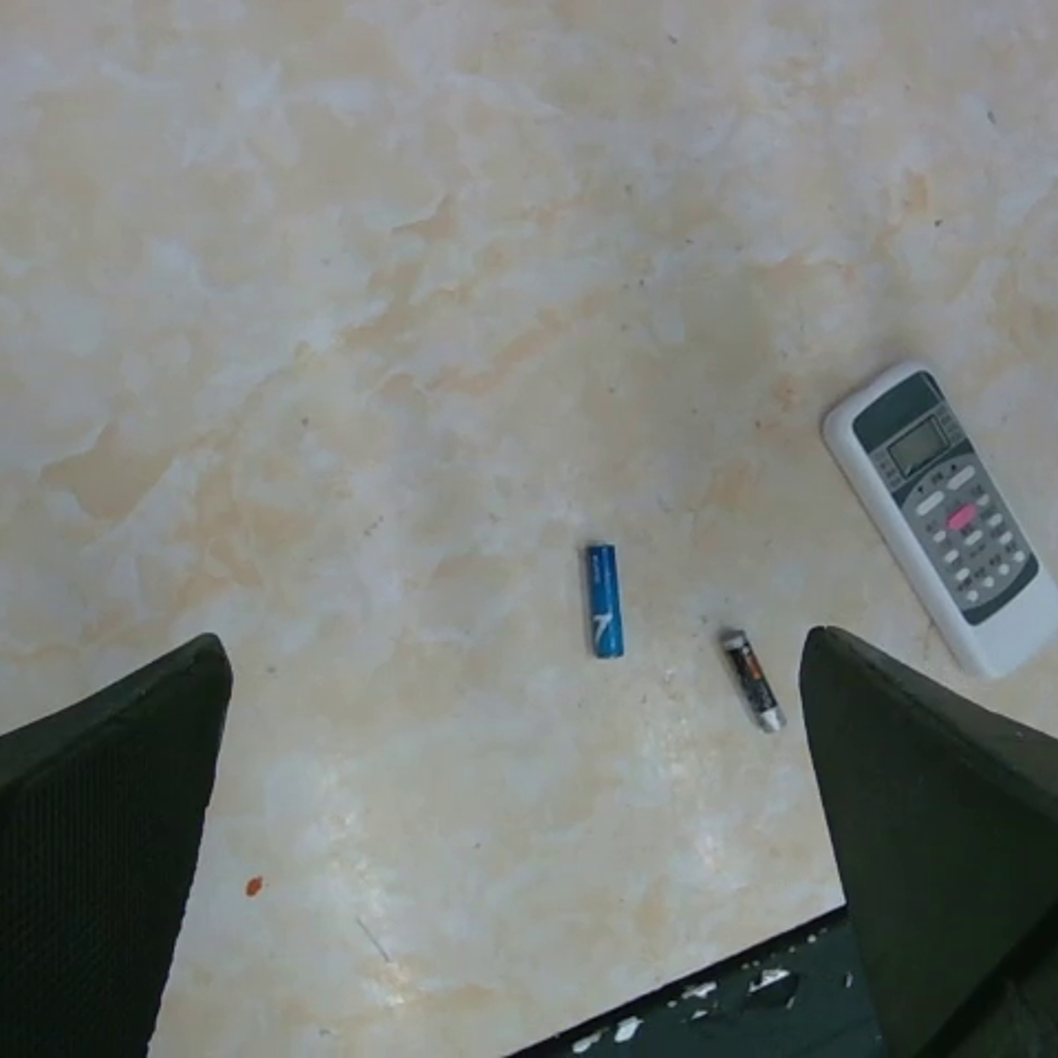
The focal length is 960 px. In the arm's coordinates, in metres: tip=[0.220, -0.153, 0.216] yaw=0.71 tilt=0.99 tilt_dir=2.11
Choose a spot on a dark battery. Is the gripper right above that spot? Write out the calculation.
Dark battery: at (754, 684)
Spot straight below the gripper: (376, 637)
Error right in the picture ~ 0.147 m
Error up in the picture ~ -0.018 m
Picture right, in the arm's axes = (cos(yaw), sin(yaw)) = (cos(0.71), sin(0.71)) = (0.758, 0.652)
Picture up, in the arm's axes = (-sin(yaw), cos(yaw)) = (-0.652, 0.758)
Move = error right * picture right + error up * picture up = 0.147 * (0.758, 0.652) + (-0.018) * (-0.652, 0.758) = (0.123, 0.082) m
New position = tip + move = (0.220, -0.153) + (0.123, 0.082) = (0.343, -0.071) m
Length of the move = sqrt(0.123**2 + 0.082**2) = 0.148 m
Lined up (within 0.02 m)? 0.148 >= 0.02, so no
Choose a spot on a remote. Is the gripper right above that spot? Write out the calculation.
Remote: at (915, 468)
Spot straight below the gripper: (376, 637)
Error right in the picture ~ 0.216 m
Error up in the picture ~ 0.069 m
Picture right, in the arm's axes = (cos(yaw), sin(yaw)) = (cos(0.71), sin(0.71)) = (0.758, 0.652)
Picture up, in the arm's axes = (-sin(yaw), cos(yaw)) = (-0.652, 0.758)
Move = error right * picture right + error up * picture up = 0.216 * (0.758, 0.652) + 0.069 * (-0.652, 0.758) = (0.119, 0.193) m
New position = tip + move = (0.220, -0.153) + (0.119, 0.193) = (0.339, 0.040) m
Length of the move = sqrt(0.119**2 + 0.193**2) = 0.227 m
Lined up (within 0.02 m)? 0.227 >= 0.02, so no
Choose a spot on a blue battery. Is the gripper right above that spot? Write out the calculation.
Blue battery: at (605, 585)
Spot straight below the gripper: (376, 637)
Error right in the picture ~ 0.084 m
Error up in the picture ~ 0.020 m
Picture right, in the arm's axes = (cos(yaw), sin(yaw)) = (cos(0.71), sin(0.71)) = (0.758, 0.652)
Picture up, in the arm's axes = (-sin(yaw), cos(yaw)) = (-0.652, 0.758)
Move = error right * picture right + error up * picture up = 0.084 * (0.758, 0.652) + 0.020 * (-0.652, 0.758) = (0.051, 0.070) m
New position = tip + move = (0.220, -0.153) + (0.051, 0.070) = (0.271, -0.083) m
Length of the move = sqrt(0.051**2 + 0.070**2) = 0.087 m
Lined up (within 0.02 m)? 0.087 >= 0.02, so no
